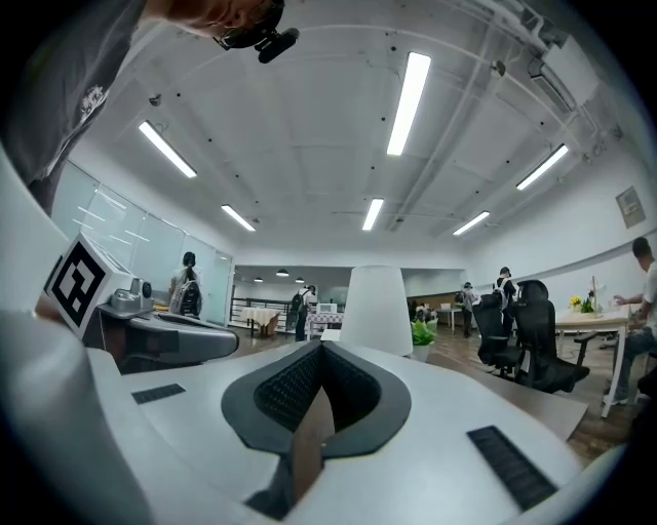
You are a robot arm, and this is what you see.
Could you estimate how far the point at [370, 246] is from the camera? Looks like 4.55m.
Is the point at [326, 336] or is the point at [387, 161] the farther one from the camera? Farther: the point at [387, 161]
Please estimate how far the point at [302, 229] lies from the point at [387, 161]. approx 3.06m
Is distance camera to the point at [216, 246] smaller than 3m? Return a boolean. False
